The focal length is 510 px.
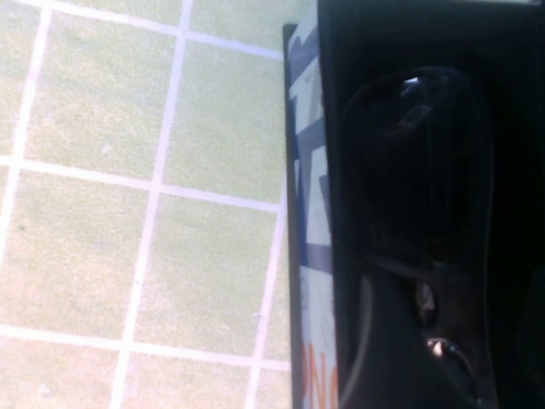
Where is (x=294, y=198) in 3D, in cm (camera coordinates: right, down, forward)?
(0.7, -0.5, 16.1)

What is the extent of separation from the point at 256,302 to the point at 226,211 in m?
0.031

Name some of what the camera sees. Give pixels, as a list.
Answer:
- glasses (417,222)

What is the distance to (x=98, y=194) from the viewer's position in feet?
0.513

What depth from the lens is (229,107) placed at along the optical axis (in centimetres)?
16.4

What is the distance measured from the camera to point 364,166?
15.3 cm

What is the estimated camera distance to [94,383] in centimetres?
15.7

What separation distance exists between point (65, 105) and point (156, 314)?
6.9cm

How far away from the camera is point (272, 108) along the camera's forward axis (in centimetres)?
16.7

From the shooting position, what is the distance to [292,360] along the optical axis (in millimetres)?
166

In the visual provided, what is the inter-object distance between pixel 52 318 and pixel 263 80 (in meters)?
0.097

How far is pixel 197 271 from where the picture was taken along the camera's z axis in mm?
161

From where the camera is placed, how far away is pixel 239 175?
0.538 feet

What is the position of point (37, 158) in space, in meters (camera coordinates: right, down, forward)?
(-0.069, -0.017, 0.154)

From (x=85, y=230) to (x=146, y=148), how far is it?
3.1 centimetres
